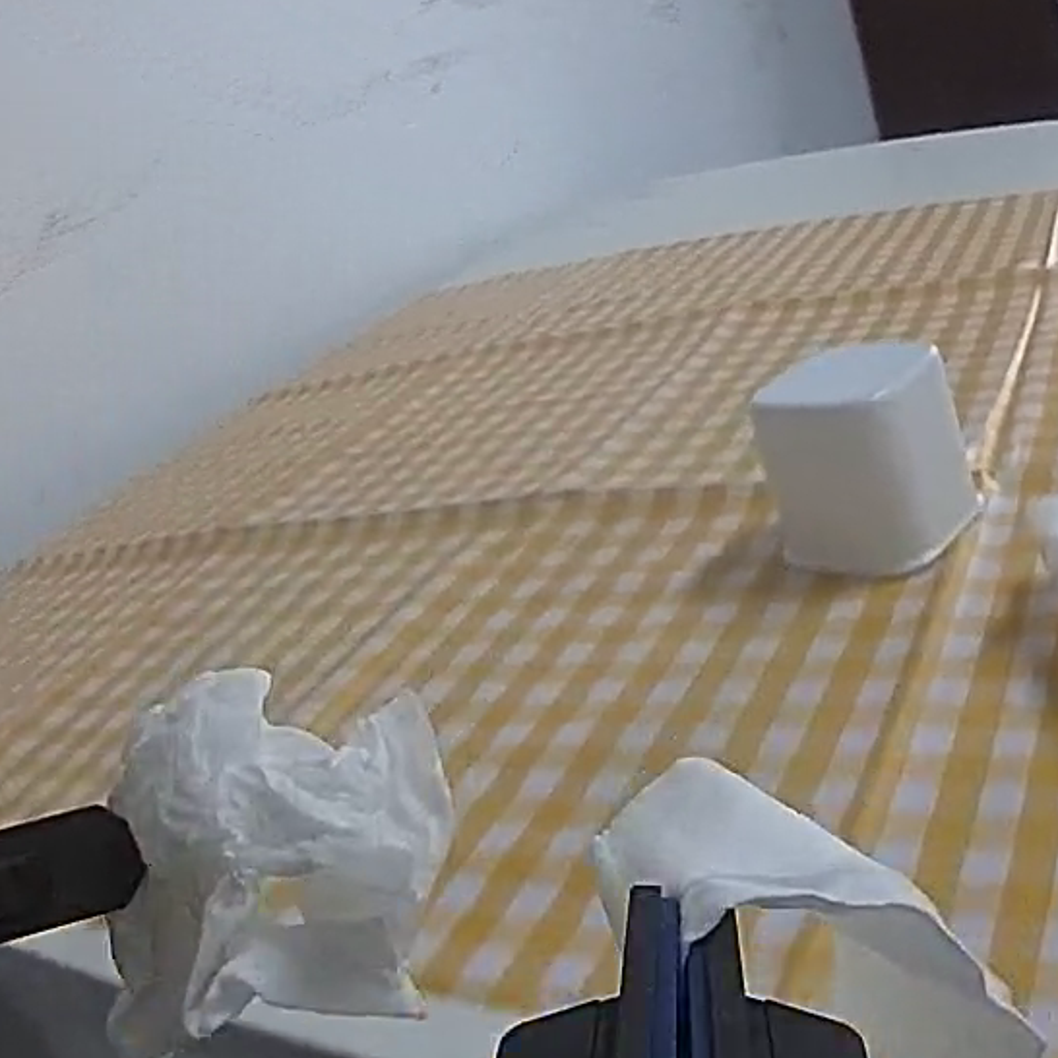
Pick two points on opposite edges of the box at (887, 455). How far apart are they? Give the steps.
Actual size ≈ 6.9 cm
Opposite edges: (767, 487), (964, 436)
Size in the image = √((964 − 767)² + (487 − 436)²) = 203 px
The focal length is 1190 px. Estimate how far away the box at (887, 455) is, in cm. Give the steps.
Depth = focal length × actual size ÷ size in the image = 1190 × 6.9 ÷ 203 = 40.4 cm
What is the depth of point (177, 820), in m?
0.17
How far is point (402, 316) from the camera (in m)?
1.04
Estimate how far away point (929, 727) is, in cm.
31.7
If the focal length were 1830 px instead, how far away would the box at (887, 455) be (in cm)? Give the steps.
Depth = focal length × actual size ÷ size in the image = 1830 × 6.9 ÷ 203 = 62.2 cm
